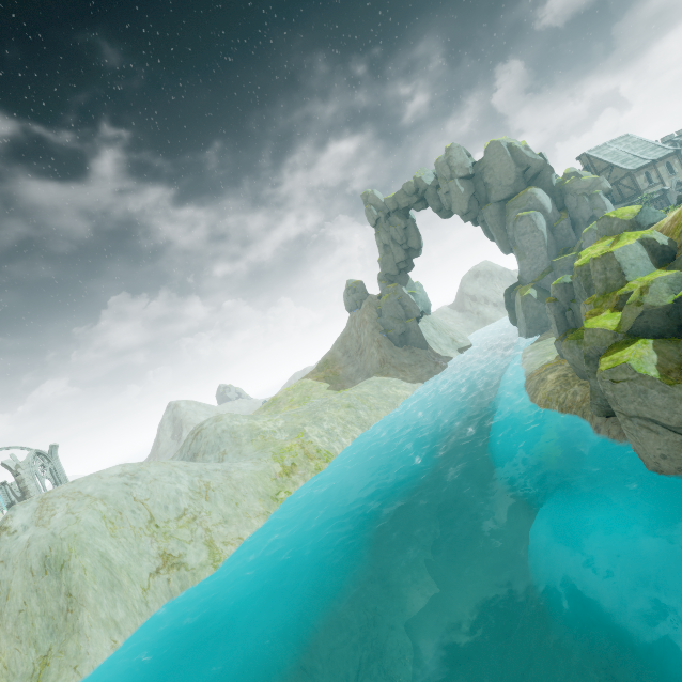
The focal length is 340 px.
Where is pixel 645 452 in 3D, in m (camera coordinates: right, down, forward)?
(11.01, 4.05, 12.37)

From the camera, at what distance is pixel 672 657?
9.98 m

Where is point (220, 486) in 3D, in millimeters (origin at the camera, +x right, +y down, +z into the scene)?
(-9148, 11123, 26045)

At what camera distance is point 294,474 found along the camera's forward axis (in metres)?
29.8

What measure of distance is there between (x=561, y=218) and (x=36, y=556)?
2273 inches

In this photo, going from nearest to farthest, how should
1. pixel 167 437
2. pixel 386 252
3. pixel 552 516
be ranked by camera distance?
pixel 552 516 → pixel 386 252 → pixel 167 437

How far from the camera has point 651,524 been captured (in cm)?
1156

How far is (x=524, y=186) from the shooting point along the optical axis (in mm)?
44752

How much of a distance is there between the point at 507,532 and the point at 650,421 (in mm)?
14662

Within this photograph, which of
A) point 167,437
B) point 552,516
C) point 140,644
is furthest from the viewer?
point 167,437

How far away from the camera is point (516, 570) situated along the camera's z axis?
2133 cm

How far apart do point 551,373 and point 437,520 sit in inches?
562

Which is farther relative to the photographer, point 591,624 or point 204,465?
point 204,465

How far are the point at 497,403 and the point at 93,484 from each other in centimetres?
3473

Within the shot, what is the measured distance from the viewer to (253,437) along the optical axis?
1359 inches

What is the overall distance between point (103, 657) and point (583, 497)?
2443cm

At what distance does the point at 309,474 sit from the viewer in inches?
1167

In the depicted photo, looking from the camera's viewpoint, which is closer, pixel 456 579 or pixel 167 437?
pixel 456 579

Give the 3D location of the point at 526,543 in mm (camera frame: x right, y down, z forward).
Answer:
(11063, 12085, 20381)

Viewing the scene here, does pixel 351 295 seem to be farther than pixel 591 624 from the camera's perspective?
Yes

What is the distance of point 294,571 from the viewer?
21.2 meters

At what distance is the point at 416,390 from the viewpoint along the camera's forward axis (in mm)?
43556

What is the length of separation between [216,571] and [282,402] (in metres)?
29.5
